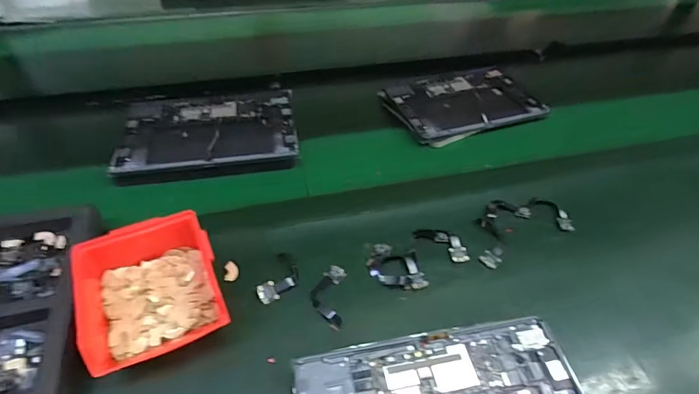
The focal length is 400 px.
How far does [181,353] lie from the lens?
15.40 inches

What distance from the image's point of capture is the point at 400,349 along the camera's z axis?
1.274 ft

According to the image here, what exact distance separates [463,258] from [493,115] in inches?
12.08

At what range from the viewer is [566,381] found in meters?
0.375

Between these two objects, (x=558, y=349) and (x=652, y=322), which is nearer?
(x=558, y=349)

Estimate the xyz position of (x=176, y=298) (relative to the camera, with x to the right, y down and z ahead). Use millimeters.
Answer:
(-183, 107, 422)

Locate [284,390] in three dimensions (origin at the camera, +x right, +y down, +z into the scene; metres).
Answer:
(-0.062, 0.185, 0.382)

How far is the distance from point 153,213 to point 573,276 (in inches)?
21.73

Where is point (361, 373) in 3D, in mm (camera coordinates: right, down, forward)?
(11, 164, 372)

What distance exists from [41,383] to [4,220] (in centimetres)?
29.5

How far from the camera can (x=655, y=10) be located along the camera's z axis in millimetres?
1290

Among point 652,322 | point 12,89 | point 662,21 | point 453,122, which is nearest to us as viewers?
point 652,322

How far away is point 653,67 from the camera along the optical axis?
124.1cm

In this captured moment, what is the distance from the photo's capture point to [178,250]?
463 mm

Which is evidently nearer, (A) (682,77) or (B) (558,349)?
(B) (558,349)

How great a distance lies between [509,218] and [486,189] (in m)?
0.054

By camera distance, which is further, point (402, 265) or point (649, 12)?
point (649, 12)

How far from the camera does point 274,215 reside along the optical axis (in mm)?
522

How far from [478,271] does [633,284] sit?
0.597 ft

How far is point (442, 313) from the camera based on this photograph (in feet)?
1.472

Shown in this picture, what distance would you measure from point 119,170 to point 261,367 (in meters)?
0.340

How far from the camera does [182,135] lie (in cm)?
59.4

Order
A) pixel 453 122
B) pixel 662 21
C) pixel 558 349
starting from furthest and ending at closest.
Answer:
pixel 662 21, pixel 453 122, pixel 558 349
